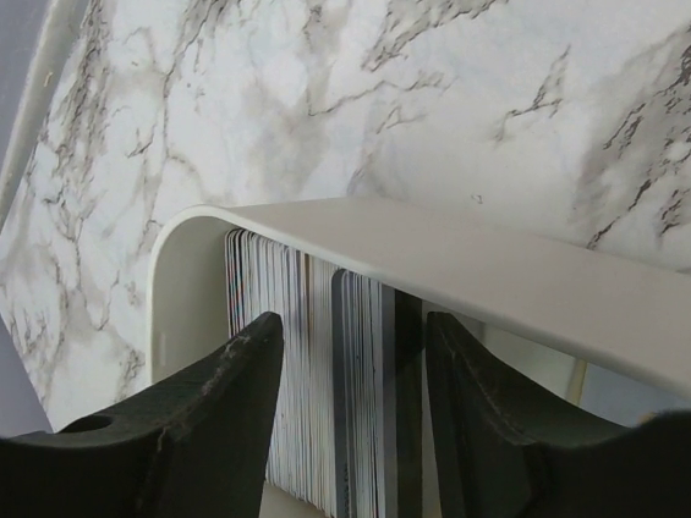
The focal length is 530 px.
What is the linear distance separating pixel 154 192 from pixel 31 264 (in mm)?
178

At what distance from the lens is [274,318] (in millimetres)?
140

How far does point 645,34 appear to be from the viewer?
137mm

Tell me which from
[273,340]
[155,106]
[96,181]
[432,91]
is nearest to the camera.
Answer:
[273,340]

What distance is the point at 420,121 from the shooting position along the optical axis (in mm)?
185

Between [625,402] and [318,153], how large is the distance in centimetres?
14.3

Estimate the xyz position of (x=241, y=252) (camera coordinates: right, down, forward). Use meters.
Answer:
(-0.034, -0.002, 0.176)

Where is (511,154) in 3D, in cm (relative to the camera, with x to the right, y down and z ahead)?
(5.3, -3.3, 16.6)

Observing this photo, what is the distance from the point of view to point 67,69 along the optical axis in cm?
32.9

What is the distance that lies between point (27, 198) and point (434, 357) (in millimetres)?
369

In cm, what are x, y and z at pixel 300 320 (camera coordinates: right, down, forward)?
(-1.3, 1.9, 16.3)

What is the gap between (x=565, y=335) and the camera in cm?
9.9

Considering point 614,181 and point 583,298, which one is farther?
point 614,181

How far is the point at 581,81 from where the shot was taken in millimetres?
149

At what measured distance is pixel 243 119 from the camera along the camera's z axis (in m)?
0.240

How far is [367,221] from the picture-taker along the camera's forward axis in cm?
16.5

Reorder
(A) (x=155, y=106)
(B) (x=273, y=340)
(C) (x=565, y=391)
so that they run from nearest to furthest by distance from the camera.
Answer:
(B) (x=273, y=340) → (C) (x=565, y=391) → (A) (x=155, y=106)

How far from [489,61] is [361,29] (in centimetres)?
5.3

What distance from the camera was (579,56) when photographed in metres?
0.149

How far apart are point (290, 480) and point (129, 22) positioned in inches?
9.52

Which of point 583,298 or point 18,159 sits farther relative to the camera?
point 18,159

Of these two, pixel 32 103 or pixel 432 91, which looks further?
pixel 32 103

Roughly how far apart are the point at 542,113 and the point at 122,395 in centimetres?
31.4
